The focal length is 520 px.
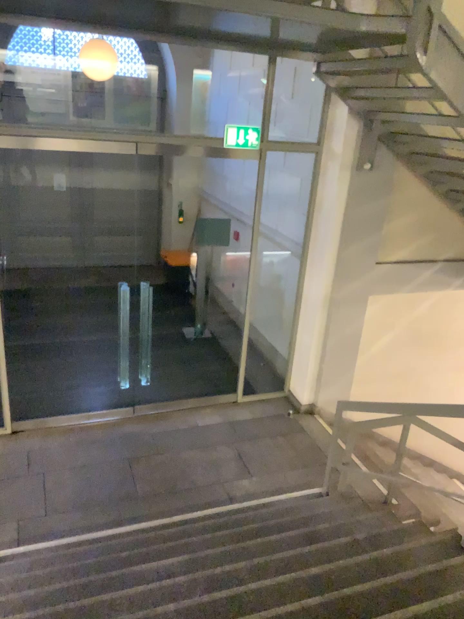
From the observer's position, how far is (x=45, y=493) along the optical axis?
4477 millimetres

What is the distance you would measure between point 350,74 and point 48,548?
4.25 metres

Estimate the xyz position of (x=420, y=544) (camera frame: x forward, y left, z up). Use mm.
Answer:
(3064, -1121, -1428)

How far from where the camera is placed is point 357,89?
439 cm

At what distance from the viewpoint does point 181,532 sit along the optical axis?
3693mm

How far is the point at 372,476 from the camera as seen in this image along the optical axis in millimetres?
4734

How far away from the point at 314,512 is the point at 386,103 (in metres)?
3.38

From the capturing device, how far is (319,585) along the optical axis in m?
2.62

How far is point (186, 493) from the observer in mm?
4555

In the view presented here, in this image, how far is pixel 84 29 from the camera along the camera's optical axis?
3.77 m

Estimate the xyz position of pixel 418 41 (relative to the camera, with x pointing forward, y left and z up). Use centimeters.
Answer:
(321, -116, 162)

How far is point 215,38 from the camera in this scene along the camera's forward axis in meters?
4.03

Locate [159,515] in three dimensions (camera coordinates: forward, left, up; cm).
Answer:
(417, 58, -171)

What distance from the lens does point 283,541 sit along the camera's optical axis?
3.27 metres

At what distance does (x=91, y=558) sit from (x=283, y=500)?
1607 mm
